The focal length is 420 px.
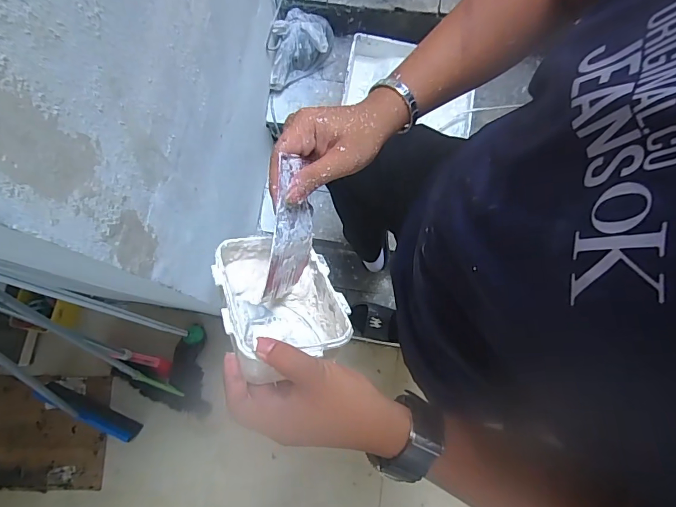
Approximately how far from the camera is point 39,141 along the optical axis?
1.324 ft

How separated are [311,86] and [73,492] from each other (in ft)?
5.210

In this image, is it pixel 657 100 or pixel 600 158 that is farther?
pixel 600 158

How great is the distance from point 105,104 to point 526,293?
0.506 metres

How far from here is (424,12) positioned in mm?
1161

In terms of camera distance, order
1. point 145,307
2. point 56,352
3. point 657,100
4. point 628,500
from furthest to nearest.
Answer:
1. point 56,352
2. point 145,307
3. point 628,500
4. point 657,100

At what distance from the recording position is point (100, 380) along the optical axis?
152.5cm

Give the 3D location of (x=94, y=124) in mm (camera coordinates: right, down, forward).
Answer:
(-287, -151, 480)

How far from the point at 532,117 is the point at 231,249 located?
10.67 inches

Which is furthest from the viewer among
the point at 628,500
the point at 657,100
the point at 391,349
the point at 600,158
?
the point at 391,349

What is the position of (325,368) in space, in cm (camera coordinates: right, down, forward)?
(-1.0, 8.6, 30.9)

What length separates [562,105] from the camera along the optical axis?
24.4 centimetres

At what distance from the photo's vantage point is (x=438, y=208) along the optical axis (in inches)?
15.02

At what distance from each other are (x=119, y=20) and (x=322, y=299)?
0.430 metres

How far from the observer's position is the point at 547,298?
0.784 ft

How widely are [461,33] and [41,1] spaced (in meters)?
0.397

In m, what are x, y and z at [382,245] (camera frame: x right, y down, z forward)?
(0.121, -0.022, 1.143)

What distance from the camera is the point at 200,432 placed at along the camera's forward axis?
5.109 feet

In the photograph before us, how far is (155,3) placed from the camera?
573 millimetres

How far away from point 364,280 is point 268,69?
71.0 cm

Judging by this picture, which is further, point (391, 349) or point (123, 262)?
point (391, 349)

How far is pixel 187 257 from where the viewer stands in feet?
2.561
